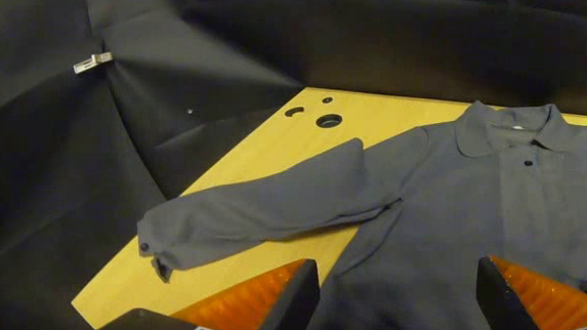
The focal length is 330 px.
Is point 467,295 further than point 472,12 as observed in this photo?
No

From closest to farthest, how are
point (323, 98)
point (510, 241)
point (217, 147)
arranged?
point (510, 241), point (323, 98), point (217, 147)

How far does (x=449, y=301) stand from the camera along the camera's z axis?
0.940 feet

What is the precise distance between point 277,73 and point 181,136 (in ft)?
1.087

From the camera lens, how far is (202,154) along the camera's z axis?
920 mm

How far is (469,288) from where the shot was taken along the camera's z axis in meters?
0.289

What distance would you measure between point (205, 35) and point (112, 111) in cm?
33.1

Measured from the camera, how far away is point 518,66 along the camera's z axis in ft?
1.470

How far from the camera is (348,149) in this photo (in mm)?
542

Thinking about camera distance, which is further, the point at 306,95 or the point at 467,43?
the point at 306,95

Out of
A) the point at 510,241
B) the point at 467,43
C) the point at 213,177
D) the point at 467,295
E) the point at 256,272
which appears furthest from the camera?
the point at 213,177

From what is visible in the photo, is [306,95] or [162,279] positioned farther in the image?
[306,95]

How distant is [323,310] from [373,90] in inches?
21.49

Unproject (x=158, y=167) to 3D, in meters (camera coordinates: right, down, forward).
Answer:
(-0.384, 0.020, 0.872)

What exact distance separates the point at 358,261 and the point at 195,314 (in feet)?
0.950

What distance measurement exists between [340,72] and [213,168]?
1.184 feet

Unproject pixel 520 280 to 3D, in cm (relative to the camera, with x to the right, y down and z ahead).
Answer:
(8.9, 6.1, 10.7)

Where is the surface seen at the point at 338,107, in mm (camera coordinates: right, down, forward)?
(100, -147, 722)

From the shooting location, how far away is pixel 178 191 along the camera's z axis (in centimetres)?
92.0

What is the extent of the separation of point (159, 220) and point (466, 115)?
583 millimetres

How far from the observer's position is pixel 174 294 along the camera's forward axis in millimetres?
393

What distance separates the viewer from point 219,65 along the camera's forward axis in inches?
31.50

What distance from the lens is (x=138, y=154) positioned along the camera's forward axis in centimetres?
83.3
